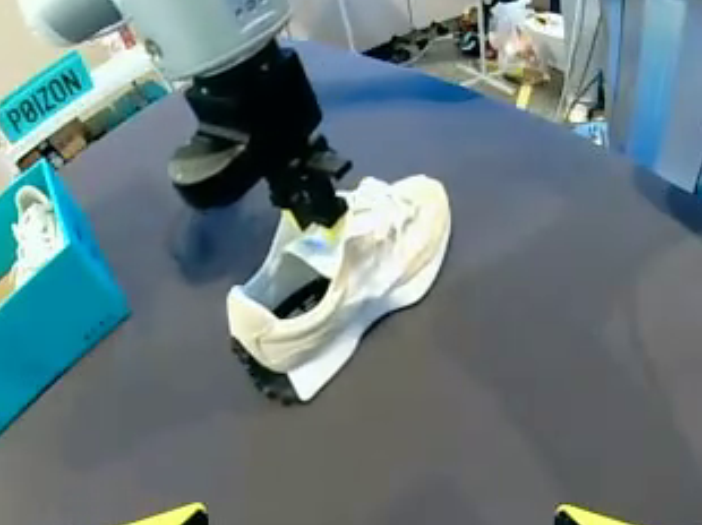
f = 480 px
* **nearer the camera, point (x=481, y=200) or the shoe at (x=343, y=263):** shoe at (x=343, y=263)
